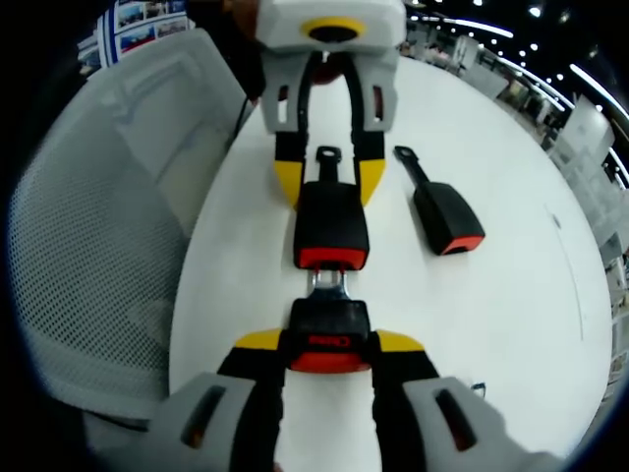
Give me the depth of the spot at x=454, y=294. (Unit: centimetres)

Approximately 14.6 centimetres.

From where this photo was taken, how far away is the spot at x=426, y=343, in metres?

Approximately 0.126 metres.

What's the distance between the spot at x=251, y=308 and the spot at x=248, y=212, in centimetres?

Approximately 8.5 centimetres.

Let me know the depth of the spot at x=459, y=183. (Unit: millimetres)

Approximately 219 millimetres.

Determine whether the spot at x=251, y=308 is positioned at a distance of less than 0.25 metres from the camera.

Yes.

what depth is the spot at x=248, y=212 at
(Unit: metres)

Approximately 0.177 metres.

